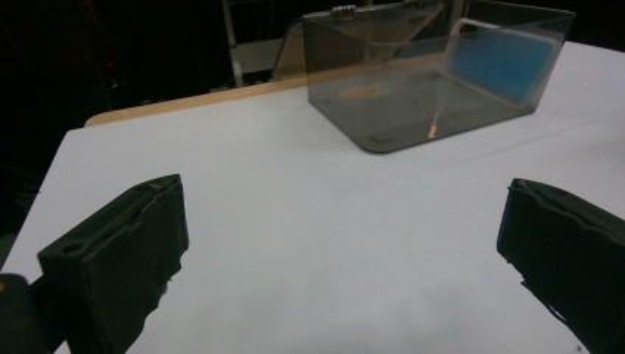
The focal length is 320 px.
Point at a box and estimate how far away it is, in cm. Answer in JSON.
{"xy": [435, 70], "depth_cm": 26.5}
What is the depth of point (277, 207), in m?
0.244
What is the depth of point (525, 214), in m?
0.082
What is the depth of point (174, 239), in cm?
8.1
